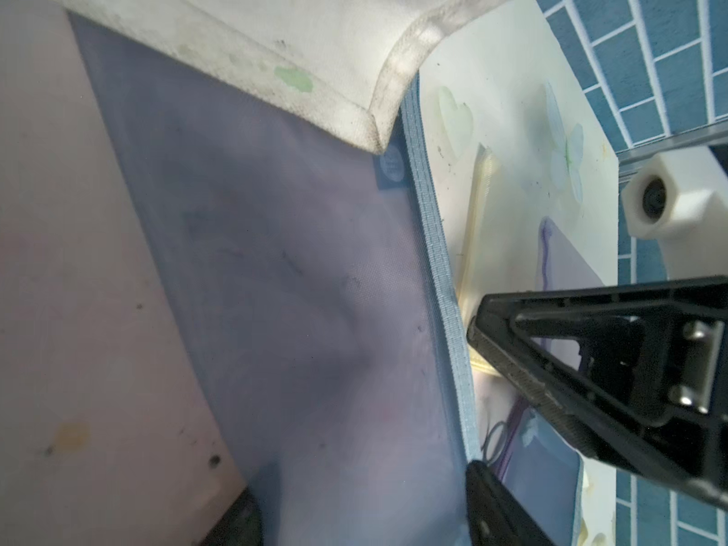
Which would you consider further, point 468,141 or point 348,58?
point 468,141

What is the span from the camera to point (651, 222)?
0.408 ft

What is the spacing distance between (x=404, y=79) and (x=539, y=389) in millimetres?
134

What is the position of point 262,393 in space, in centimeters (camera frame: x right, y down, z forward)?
(-3.0, 3.4, 9.1)

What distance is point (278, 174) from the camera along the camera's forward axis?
98 millimetres

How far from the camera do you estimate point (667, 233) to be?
4.75 inches

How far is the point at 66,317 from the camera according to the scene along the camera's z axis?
0.067 meters

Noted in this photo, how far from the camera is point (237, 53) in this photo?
92mm

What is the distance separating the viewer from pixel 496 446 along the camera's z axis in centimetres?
16.5

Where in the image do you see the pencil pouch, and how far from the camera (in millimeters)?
[277,283], 96 millimeters

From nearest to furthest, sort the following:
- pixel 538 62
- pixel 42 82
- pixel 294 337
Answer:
pixel 42 82
pixel 294 337
pixel 538 62

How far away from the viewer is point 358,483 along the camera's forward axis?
0.110m

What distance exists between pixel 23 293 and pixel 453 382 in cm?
14.6

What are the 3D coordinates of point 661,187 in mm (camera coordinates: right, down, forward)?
(119, -32, 120)

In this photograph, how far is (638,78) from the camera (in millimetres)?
355

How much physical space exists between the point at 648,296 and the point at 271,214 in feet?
0.448

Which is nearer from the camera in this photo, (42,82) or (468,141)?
(42,82)

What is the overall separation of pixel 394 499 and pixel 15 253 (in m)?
0.135
